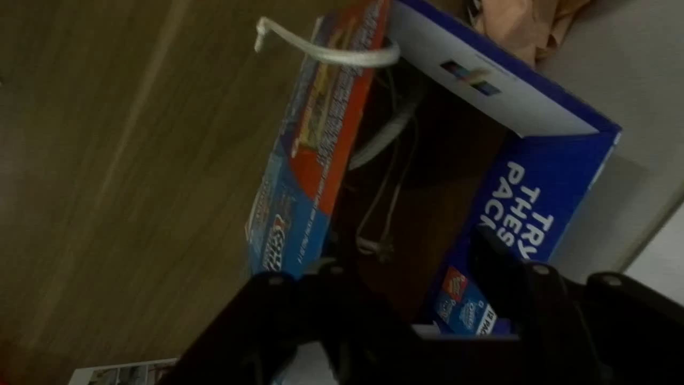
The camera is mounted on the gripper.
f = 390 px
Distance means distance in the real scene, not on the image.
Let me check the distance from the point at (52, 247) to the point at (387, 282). About 36.0 cm.
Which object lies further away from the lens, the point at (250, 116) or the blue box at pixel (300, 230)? The point at (250, 116).
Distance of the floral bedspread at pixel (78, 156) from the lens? Not in frame.
